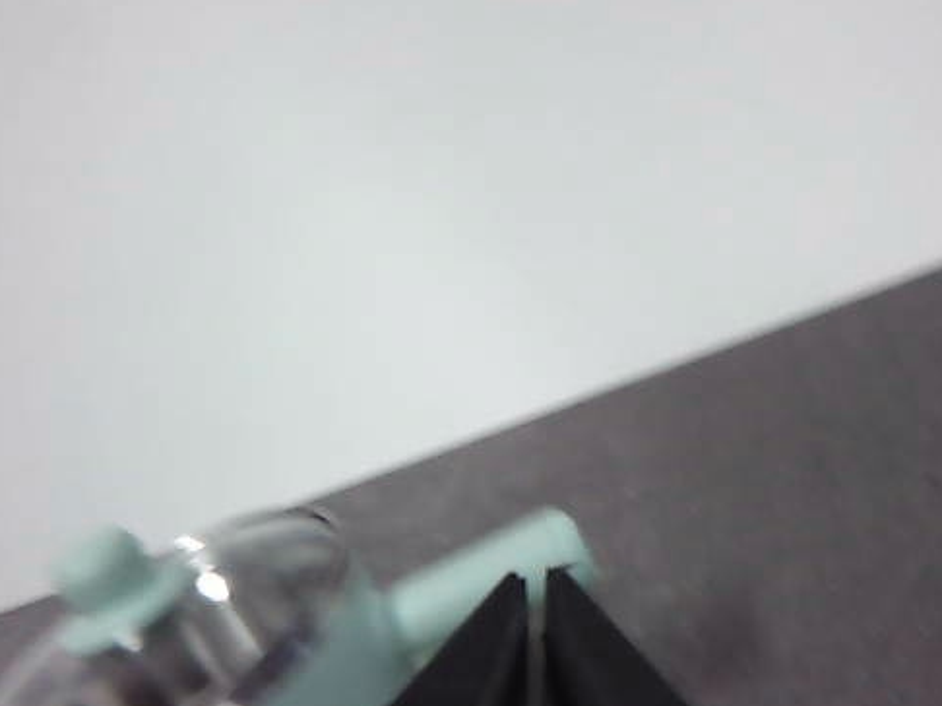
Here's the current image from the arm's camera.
Q1. Question for the scene: gripper goes 10 in ahead in its facing direction — is the lid at (169, 644) still beyond it?
A1. Nope

Q2. For alignment with the lid at (169, 644), how should the TCP move sideways and vertically in the tool frame, in inches?
A2. 5.1 to the left / 4.9 down

